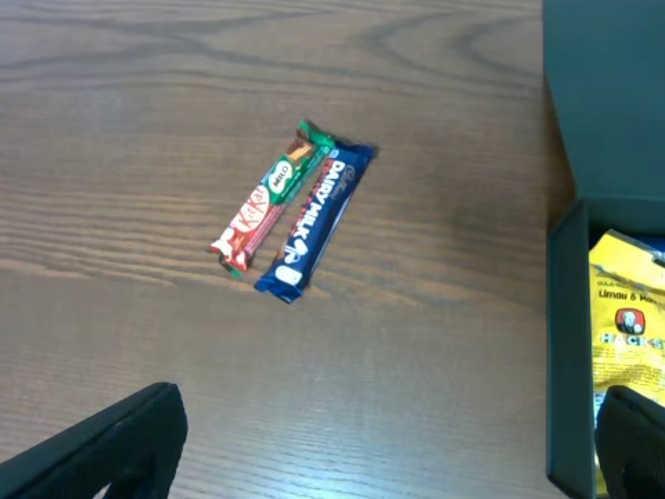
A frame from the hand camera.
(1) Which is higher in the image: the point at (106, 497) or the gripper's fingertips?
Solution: the gripper's fingertips
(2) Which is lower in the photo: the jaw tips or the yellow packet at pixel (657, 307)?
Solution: the jaw tips
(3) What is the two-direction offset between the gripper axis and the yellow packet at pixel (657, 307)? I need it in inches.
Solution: right by 7.0, down by 3.5
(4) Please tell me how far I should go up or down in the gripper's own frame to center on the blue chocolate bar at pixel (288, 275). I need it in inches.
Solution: down by 4.0
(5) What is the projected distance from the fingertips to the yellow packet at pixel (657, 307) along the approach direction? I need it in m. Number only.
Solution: 0.175
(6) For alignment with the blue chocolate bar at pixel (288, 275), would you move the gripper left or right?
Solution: left
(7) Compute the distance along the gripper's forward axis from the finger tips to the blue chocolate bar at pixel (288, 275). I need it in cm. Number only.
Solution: 23.6
